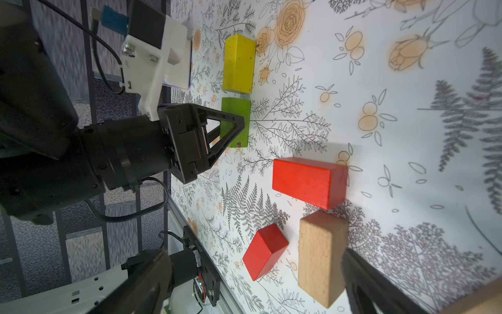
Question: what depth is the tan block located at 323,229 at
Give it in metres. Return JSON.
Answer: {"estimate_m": 0.135}

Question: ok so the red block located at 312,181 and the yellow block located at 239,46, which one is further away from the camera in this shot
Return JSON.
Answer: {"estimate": "yellow block"}

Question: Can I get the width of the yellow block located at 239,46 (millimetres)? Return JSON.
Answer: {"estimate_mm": 39}

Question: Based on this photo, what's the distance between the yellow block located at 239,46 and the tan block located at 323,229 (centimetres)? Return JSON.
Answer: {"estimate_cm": 20.6}

